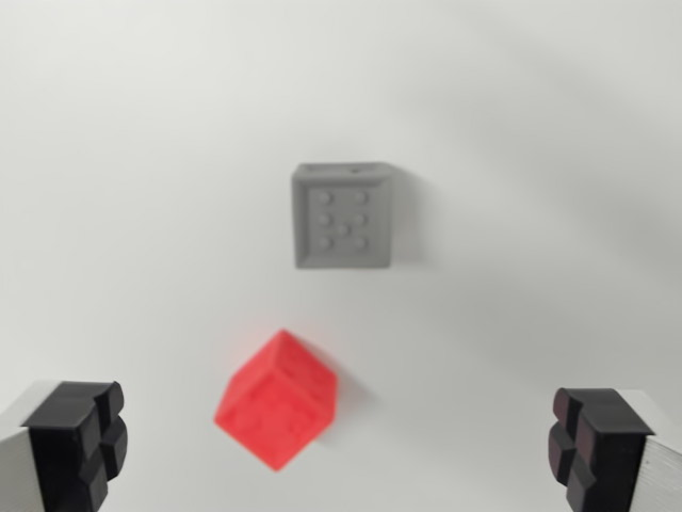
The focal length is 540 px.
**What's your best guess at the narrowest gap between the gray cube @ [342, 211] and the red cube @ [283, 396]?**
2.5 inches

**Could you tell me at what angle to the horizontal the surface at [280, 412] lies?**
4 degrees

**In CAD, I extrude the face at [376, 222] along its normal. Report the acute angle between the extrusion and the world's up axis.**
6 degrees

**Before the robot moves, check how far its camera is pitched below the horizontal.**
74 degrees

